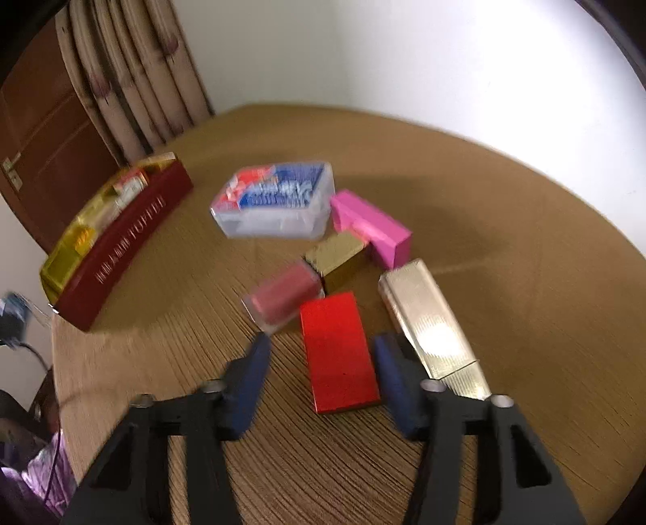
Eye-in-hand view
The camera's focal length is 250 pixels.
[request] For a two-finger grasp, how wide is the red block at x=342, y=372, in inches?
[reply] around 1.1 in
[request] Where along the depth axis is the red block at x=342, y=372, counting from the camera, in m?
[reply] around 0.102 m
